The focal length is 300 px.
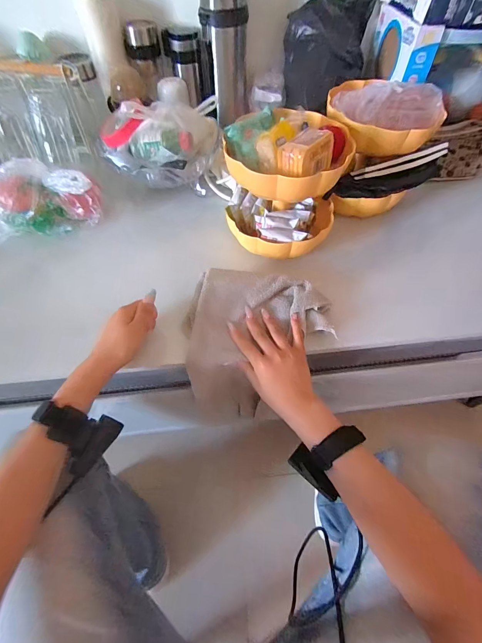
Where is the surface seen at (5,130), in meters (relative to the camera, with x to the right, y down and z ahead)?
(-0.432, -0.352, 0.556)

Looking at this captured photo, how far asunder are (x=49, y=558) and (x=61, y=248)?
0.773 m

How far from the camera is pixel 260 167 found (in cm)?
42.1

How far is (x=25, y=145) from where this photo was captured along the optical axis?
588mm

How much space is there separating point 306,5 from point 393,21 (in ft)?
0.588

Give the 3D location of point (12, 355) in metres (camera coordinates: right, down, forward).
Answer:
(-0.655, 0.098, 0.867)

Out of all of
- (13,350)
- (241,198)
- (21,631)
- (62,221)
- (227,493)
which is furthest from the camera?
(13,350)

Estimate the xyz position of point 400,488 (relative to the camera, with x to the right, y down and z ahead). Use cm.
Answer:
(16.6, 17.3, 31.4)

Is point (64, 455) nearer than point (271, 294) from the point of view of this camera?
Yes

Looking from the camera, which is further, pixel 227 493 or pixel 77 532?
pixel 227 493

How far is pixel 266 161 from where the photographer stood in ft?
1.342

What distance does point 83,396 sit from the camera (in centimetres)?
34.7

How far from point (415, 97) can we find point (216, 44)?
0.412 m

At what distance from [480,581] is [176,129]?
26.03 inches

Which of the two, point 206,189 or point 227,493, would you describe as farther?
point 227,493

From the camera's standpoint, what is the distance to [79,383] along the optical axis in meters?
0.344

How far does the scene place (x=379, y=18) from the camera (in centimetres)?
64.6

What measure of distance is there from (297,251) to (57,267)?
29.30 inches

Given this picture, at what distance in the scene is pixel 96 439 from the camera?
372 millimetres

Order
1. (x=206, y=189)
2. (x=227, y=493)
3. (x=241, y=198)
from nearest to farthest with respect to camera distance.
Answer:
1. (x=241, y=198)
2. (x=206, y=189)
3. (x=227, y=493)

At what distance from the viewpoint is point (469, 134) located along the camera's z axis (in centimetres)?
59.4

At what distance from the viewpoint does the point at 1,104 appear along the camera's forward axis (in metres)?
0.531

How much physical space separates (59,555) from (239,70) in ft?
2.895
